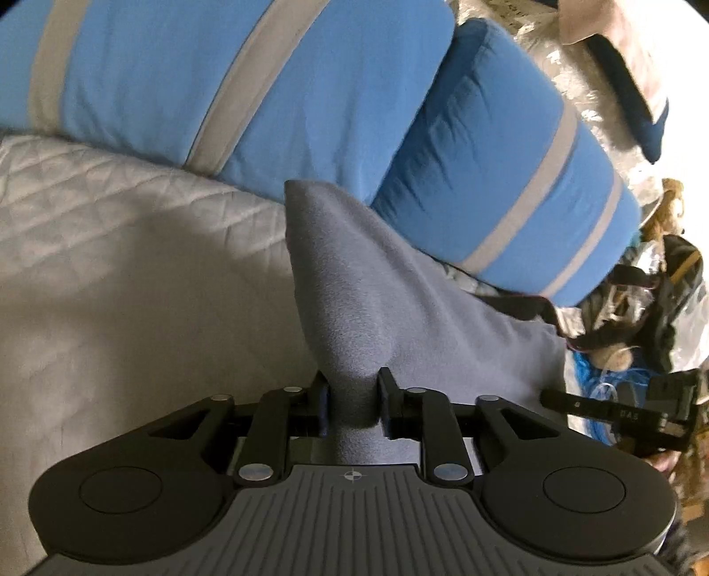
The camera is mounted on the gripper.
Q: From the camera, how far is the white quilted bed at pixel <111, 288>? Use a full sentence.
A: The white quilted bed at pixel <111, 288> is at a depth of 9 in.
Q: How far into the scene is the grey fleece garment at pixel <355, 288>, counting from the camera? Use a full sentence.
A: From the viewpoint of this photo, the grey fleece garment at pixel <355, 288> is 6 in away.
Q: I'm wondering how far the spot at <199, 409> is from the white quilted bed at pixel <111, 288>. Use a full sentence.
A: The white quilted bed at pixel <111, 288> and the spot at <199, 409> sit about 8 in from each other.
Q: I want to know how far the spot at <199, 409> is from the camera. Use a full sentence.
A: The camera is separated from the spot at <199, 409> by 3 in.
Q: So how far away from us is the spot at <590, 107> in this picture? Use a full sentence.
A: The distance between the lens and the spot at <590, 107> is 16 in.
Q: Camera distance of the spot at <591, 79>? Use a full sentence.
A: The photo places the spot at <591, 79> at a depth of 14 in.
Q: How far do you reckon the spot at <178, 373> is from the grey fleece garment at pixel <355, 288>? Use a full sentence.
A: The distance from the spot at <178, 373> to the grey fleece garment at pixel <355, 288> is 7 in.
